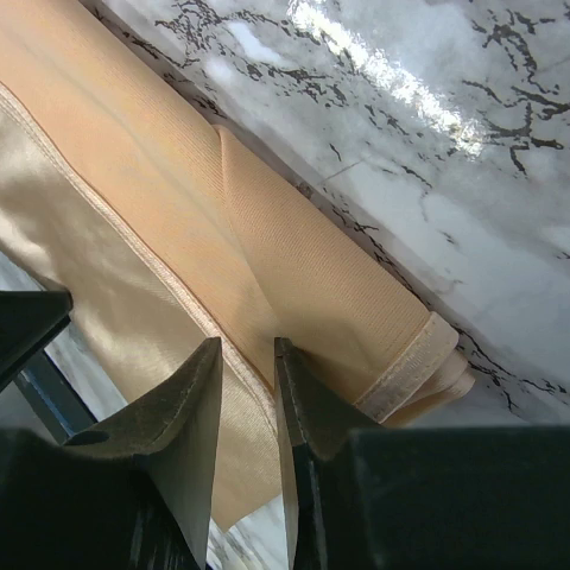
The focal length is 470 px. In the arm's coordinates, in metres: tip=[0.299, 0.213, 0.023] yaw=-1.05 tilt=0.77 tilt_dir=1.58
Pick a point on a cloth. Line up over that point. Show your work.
Cloth: pixel (77, 163)
Spot straight below the gripper: (264, 337)
Offset right in the picture ≈ -0.092 m
Offset up in the picture ≈ 0.044 m
Picture right, in the arm's axes = (cos(yaw), sin(yaw)) = (cos(-1.05), sin(-1.05)) = (0.498, -0.867)
Picture up, in the arm's axes = (-sin(yaw), cos(yaw)) = (0.867, 0.498)
Move = offset right · picture right + offset up · picture up = -0.092 · (0.498, -0.867) + 0.044 · (0.867, 0.498) = (-0.008, 0.102) m
Goal = tip + move = (0.299, 0.213) + (-0.008, 0.102) = (0.291, 0.315) m
Length of the move = √((-0.008)² + 0.102²) = 0.102 m
Lined up already (within 0.02 m)? 0.102 ≥ 0.02, so no
